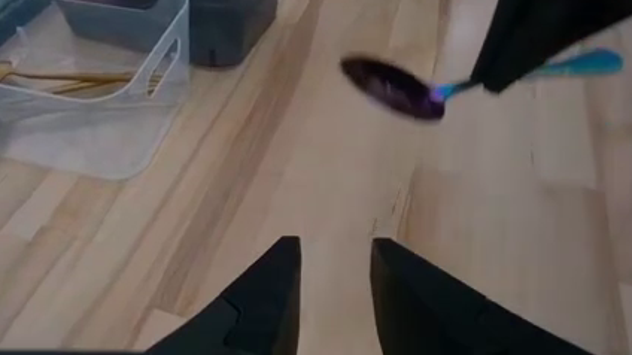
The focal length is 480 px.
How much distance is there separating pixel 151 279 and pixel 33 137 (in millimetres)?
135

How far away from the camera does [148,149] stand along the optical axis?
0.359 metres

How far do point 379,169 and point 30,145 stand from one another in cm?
25.3

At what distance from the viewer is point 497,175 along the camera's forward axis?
0.370 m

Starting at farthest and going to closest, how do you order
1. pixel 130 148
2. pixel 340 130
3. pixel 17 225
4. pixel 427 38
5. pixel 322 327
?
pixel 427 38 > pixel 340 130 > pixel 130 148 > pixel 17 225 > pixel 322 327

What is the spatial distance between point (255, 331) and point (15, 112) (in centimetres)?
30.7

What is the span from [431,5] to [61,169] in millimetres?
400

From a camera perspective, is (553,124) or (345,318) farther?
(553,124)

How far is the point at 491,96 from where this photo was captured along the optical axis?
0.430 metres

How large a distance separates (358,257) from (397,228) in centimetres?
3.7

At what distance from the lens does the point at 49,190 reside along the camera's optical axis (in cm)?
32.9

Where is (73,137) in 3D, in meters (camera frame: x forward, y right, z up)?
(0.324, -0.166, 0.027)

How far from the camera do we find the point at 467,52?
0.470 m

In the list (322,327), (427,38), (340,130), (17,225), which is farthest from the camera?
(427,38)

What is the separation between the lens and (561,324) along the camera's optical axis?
29.4 centimetres

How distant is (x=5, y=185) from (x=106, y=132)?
8.7cm

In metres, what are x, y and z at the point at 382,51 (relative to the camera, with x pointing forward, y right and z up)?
(0.463, 0.063, 0.120)

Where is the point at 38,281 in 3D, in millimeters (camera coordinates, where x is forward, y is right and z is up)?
(284, -168, -63)

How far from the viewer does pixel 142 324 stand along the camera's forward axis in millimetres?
273

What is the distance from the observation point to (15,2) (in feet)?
1.342

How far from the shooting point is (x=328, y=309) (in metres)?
0.289

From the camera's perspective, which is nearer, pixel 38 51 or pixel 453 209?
pixel 453 209

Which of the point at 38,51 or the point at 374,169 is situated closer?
the point at 374,169
